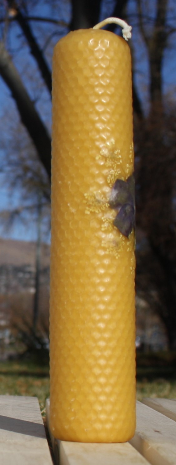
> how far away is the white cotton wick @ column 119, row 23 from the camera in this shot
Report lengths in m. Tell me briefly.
In camera coordinates, the white cotton wick @ column 119, row 23 has a depth of 0.351 m.
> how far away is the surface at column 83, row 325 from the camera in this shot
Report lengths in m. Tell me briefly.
The range from the camera to the surface at column 83, row 325 is 0.323 m.
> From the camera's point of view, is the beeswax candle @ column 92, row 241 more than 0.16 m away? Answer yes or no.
yes
